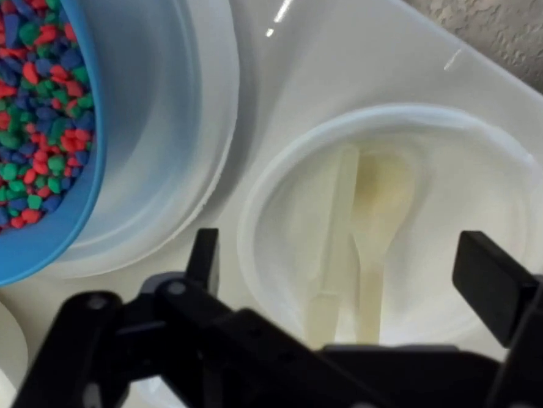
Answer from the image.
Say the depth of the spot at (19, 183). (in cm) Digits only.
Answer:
18
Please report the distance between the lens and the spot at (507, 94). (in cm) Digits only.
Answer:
20
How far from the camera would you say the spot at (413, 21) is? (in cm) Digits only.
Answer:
18
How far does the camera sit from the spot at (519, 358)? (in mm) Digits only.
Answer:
86
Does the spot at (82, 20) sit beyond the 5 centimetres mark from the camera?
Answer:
yes
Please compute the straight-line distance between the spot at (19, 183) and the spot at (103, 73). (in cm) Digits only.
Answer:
6
